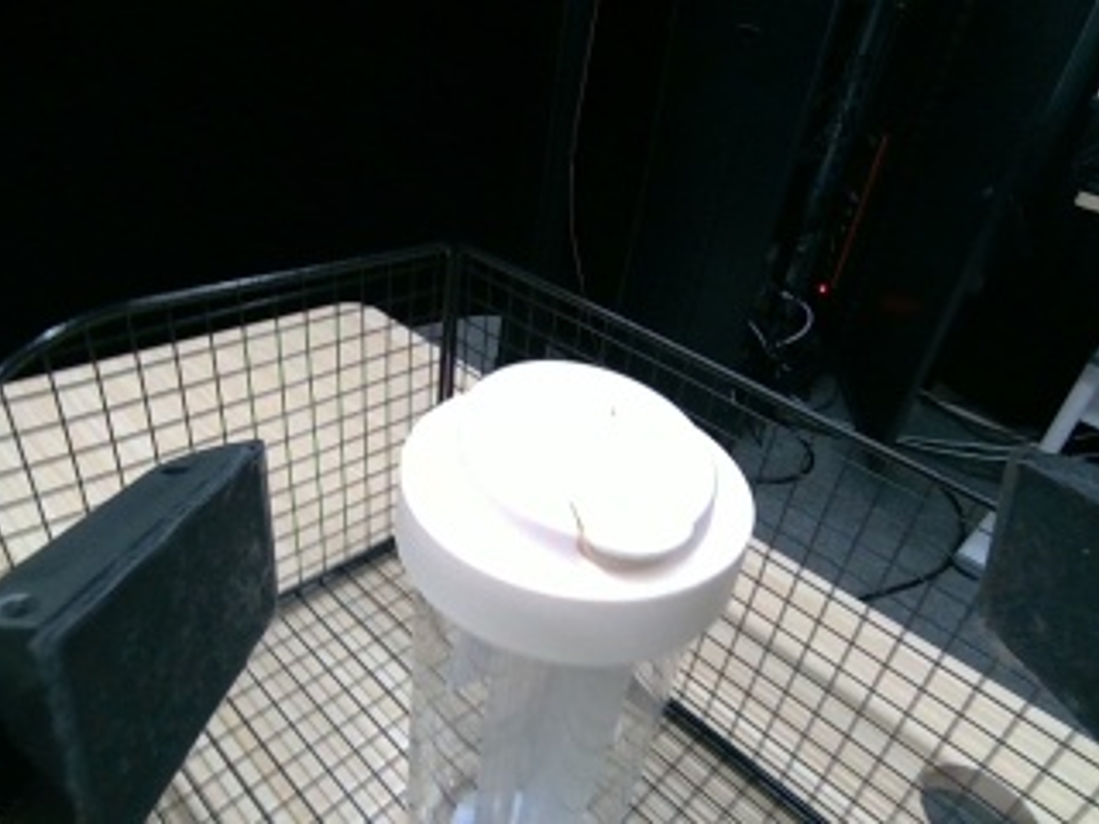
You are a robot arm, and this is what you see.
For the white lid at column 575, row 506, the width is eight centimetres.
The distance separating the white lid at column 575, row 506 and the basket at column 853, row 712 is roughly twenty-seven centimetres.
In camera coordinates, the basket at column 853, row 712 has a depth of thirty-five centimetres.
